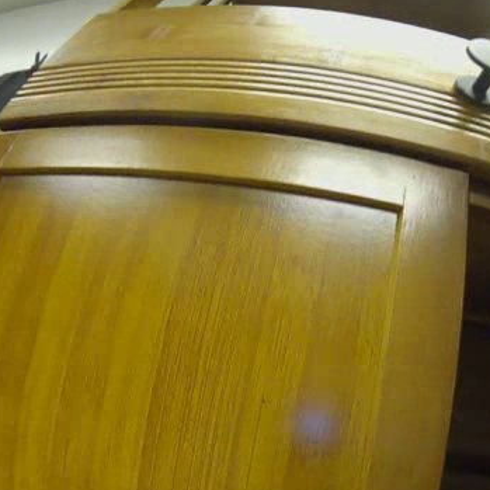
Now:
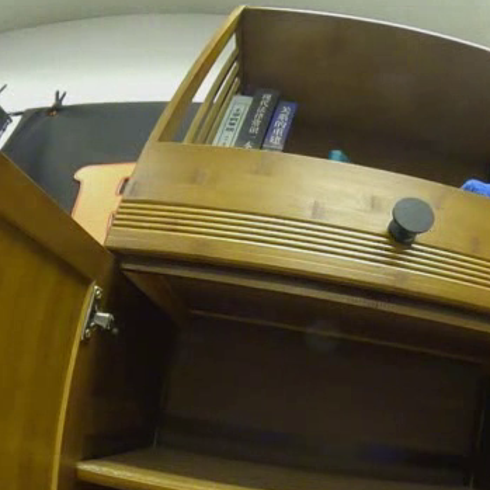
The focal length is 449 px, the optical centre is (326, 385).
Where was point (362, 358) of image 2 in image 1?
hidden
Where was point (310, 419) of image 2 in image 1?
hidden
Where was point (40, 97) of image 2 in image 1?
[19, 61]
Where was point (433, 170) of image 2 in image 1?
hidden
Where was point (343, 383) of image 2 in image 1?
hidden
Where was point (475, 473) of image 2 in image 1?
out of view
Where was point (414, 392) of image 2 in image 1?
[460, 373]
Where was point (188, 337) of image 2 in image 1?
hidden
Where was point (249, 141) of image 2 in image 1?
hidden
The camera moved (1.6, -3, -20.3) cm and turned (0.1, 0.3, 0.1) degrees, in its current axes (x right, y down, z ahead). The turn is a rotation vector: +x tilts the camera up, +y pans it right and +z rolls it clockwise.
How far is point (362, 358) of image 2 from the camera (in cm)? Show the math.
Same point in image 1: hidden, so can't triangulate
Estimated depth: about 75.8 cm
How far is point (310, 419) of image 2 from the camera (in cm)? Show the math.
Same point in image 1: hidden, so can't triangulate
Estimated depth: about 74.8 cm
